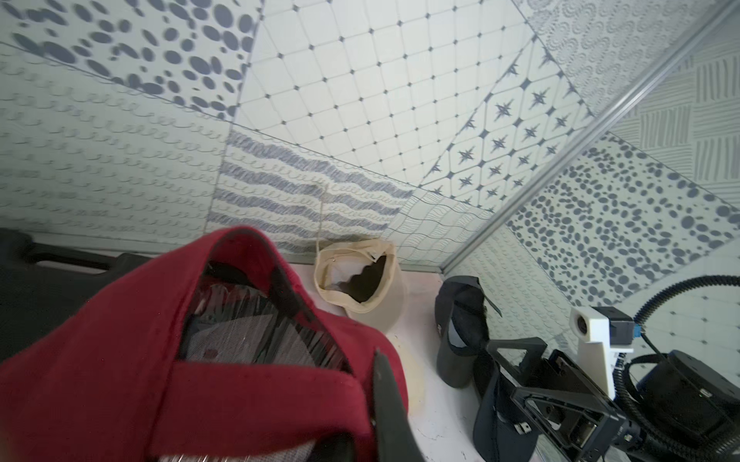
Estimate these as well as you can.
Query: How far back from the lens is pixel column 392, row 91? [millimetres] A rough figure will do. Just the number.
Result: 439
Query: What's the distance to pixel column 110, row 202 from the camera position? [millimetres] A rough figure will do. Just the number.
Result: 417
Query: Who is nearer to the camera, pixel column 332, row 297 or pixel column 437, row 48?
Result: pixel column 437, row 48
